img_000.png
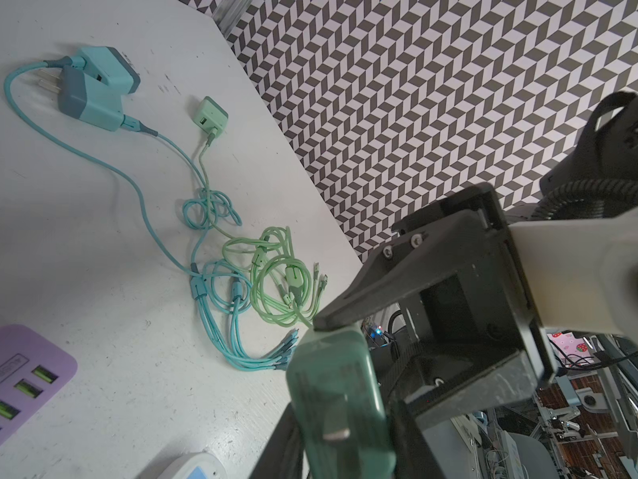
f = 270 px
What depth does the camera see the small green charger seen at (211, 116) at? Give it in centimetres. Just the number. 45.6
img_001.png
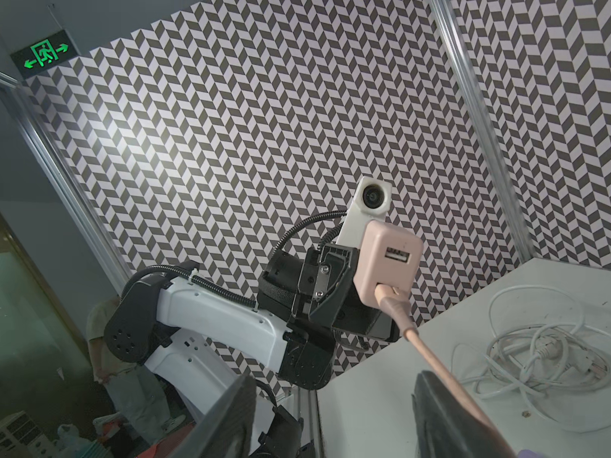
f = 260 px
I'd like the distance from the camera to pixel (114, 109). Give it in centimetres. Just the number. 63.8
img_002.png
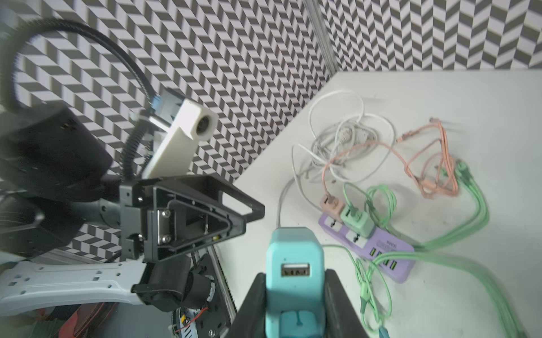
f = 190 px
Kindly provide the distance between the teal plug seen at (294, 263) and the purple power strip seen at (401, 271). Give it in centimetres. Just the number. 24.4
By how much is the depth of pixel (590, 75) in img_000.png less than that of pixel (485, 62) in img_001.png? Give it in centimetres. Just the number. 10.9
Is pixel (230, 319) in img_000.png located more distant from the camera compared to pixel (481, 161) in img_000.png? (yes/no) No.
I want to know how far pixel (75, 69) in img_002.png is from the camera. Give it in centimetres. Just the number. 41.4
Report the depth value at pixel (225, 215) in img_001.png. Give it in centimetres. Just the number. 67.1
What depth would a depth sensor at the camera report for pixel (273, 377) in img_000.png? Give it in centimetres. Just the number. 34.4
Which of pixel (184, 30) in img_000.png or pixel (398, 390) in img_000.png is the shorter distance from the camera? pixel (398, 390) in img_000.png
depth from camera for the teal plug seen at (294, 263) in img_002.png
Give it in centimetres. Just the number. 7.7
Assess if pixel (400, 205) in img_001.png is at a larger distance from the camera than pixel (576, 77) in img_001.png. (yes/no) Yes.
